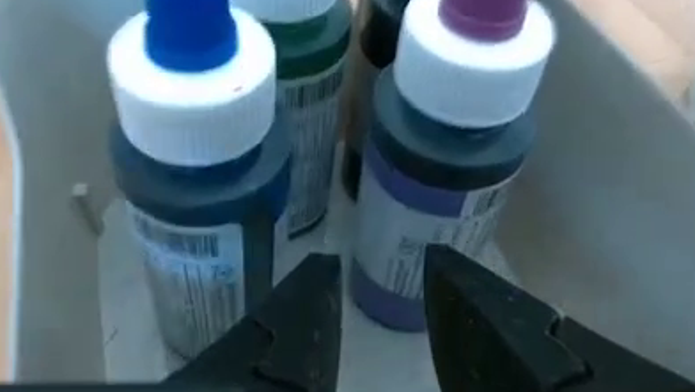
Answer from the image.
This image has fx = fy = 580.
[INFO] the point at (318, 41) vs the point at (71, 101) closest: the point at (318, 41)
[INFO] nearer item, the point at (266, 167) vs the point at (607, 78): the point at (266, 167)
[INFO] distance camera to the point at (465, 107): 0.102 m
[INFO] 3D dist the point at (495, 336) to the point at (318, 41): 0.076 m
